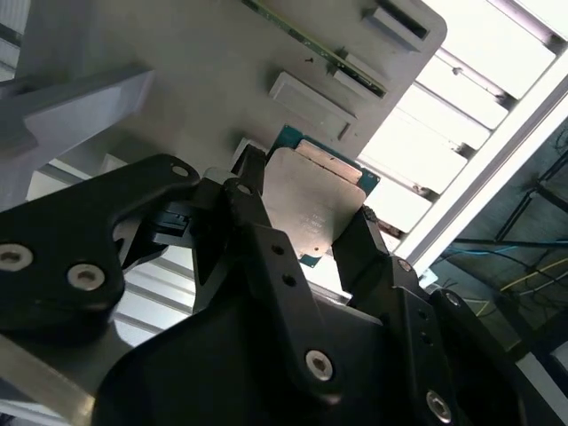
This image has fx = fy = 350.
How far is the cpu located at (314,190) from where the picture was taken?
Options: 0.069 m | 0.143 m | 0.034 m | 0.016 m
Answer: 0.143 m
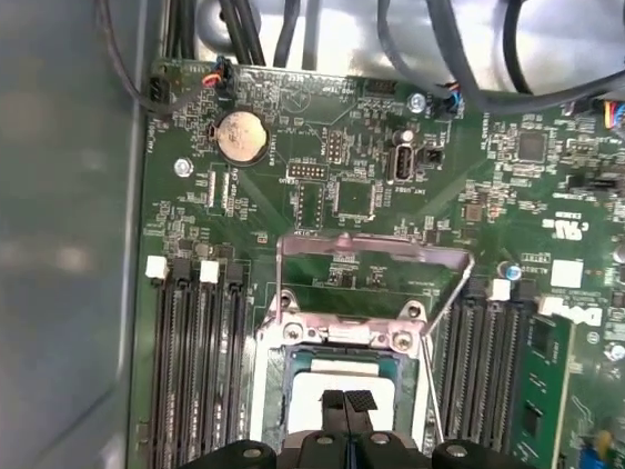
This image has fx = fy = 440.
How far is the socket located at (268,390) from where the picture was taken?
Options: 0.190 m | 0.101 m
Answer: 0.190 m
